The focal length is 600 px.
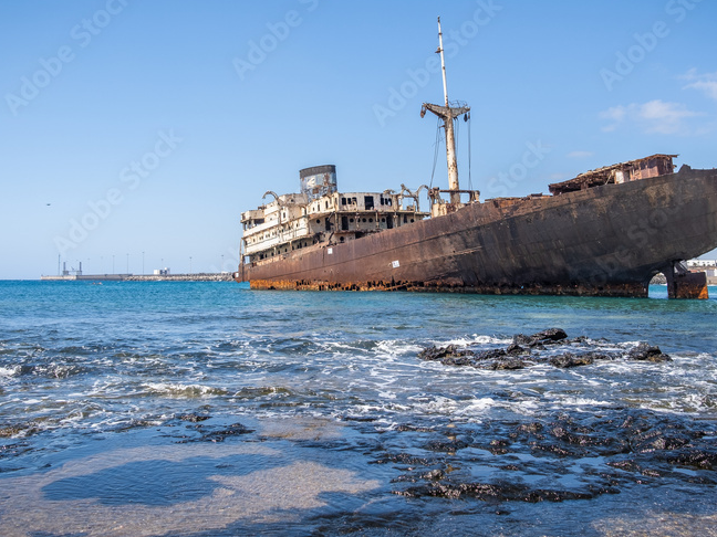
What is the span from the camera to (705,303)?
23.0 metres

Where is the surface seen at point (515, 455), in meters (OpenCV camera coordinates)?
(1.08, 1.29, 4.18)

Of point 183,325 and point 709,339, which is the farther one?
point 183,325

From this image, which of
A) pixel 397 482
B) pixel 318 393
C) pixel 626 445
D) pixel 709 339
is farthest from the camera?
pixel 709 339

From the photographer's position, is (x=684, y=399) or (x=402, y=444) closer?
(x=402, y=444)

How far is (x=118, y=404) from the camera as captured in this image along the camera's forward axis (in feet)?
20.4

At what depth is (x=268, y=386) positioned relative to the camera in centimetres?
716

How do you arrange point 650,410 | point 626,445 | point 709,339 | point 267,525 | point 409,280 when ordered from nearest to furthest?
point 267,525 → point 626,445 → point 650,410 → point 709,339 → point 409,280

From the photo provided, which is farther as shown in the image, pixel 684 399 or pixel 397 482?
pixel 684 399

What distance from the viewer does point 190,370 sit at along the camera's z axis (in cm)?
851

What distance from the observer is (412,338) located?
39.6 ft

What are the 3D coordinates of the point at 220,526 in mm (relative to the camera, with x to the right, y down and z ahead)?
(-681, 1274, 3032)

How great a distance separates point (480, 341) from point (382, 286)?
21.1 metres

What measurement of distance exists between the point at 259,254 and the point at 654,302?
35473 millimetres

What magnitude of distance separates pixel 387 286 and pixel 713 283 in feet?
163

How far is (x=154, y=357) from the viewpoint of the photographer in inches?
391

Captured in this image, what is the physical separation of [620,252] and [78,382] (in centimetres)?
2013

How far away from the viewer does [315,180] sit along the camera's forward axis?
48.4m

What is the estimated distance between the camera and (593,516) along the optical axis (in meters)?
3.08

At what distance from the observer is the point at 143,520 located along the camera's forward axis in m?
3.12

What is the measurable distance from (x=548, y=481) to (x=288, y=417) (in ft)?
8.73

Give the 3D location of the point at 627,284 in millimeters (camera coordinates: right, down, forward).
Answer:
(10681, 623, 23729)

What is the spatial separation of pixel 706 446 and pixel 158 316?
18.7 meters
